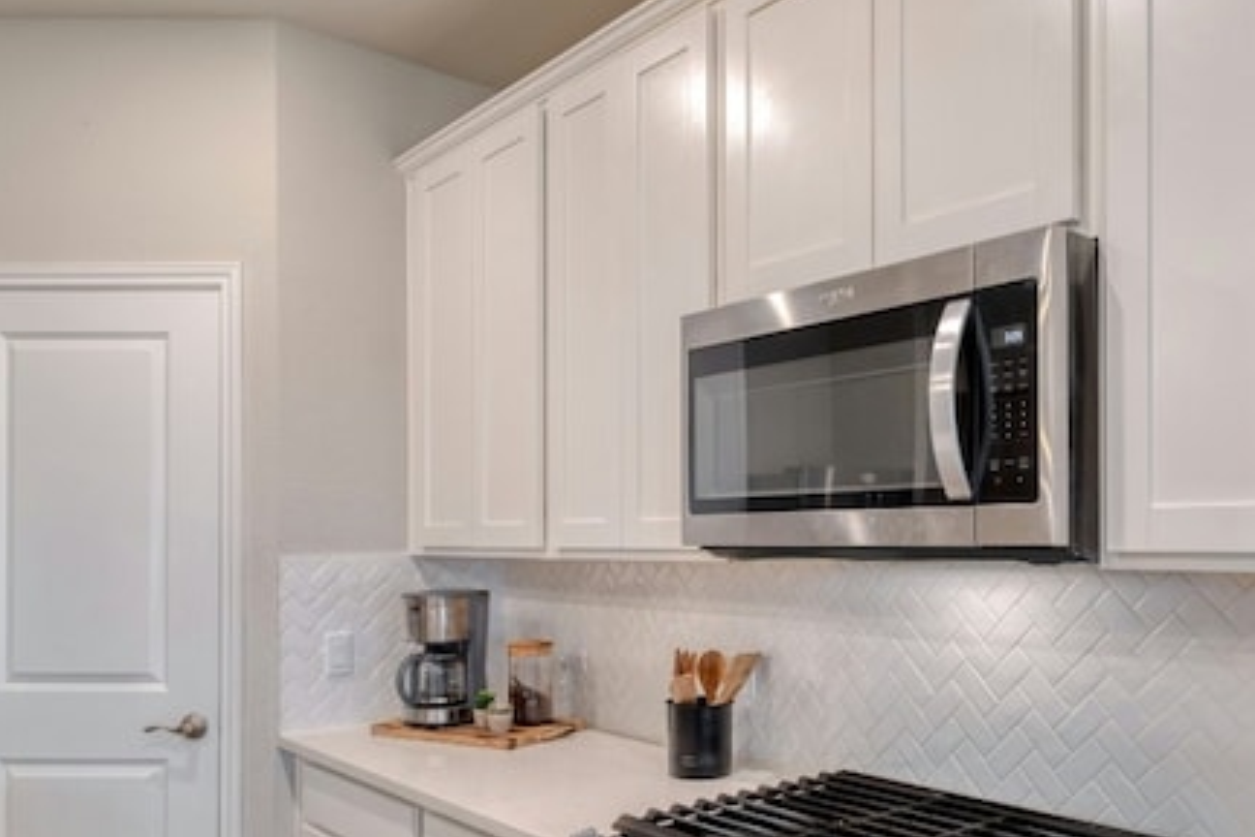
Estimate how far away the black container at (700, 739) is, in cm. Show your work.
Edge pixels: (700, 698), (700, 780)
Physical size ≈ 17.2 cm
Size in pixels = 780 - 698 = 82 px
Focal length ≈ 1030 px
Depth = focal length · physical size / size in pixels = 1030 · 17.2 / 82 = 216.0 cm
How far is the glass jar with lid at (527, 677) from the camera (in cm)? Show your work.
Edge pixels: (530, 638), (530, 726)
Physical size ≈ 23.8 cm
Size in pixels = 726 - 638 = 88 px
Depth = focal length · physical size / size in pixels = 1030 · 23.8 / 88 = 278.6 cm
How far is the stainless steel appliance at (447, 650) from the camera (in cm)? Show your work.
Edge pixels: (443, 588), (439, 728)
Physical size ≈ 37.9 cm
Size in pixels = √((443 - 439)² + (728 - 588)²) = 140 px
Depth = focal length · physical size / size in pixels = 1030 · 37.9 / 140 = 278.8 cm
